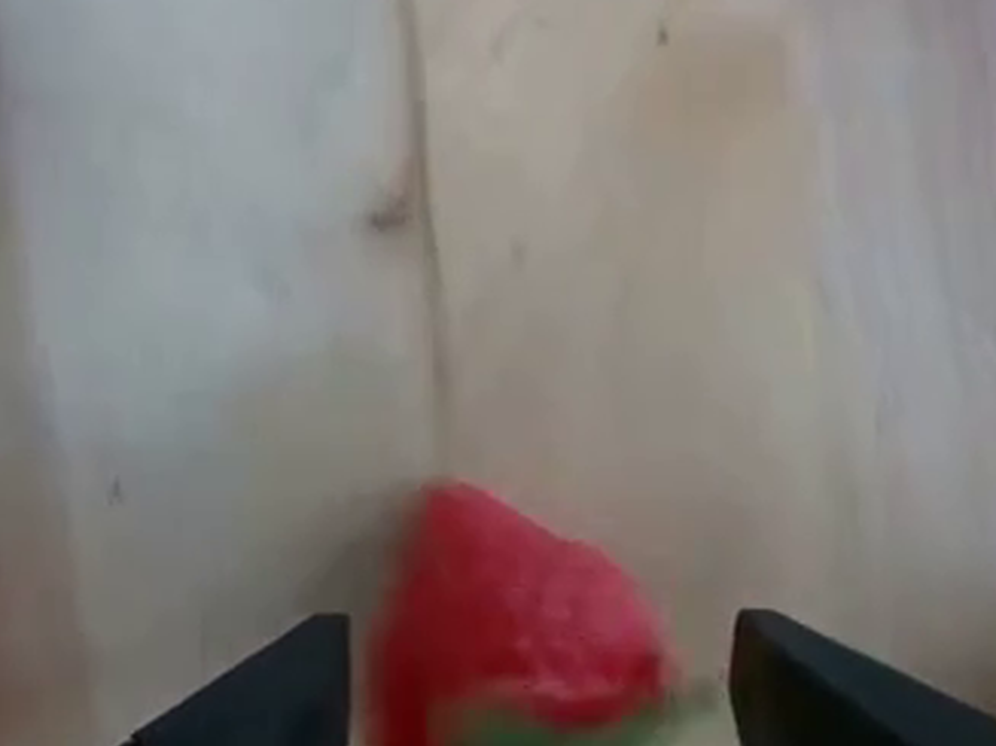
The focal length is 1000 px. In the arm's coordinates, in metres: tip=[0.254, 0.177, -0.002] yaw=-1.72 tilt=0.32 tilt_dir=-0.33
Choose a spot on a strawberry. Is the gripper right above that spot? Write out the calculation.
Strawberry: pixel (507, 671)
Spot straight below the gripper: (565, 666)
Gap right in the image ~ -0.007 m
Gap up in the image ~ 0.002 m
Image right, in the arm's axes = (cos(yaw), sin(yaw)) = (cos(-1.72), sin(-1.72)) = (-0.149, -0.989)
Image up, in the arm's axes = (-sin(yaw), cos(yaw)) = (0.989, -0.149)
Move = gap right * image right + gap up * image up = -0.007 * (-0.149, -0.989) + 0.002 * (0.989, -0.149) = (0.003, 0.007) m
New position = tip + move = (0.254, 0.177) + (0.003, 0.007) = (0.257, 0.184) m
Length of the move = sqrt(0.003**2 + 0.007**2) = 0.008 m
Lined up (within 0.02 m)? 0.008 < 0.02, so yes
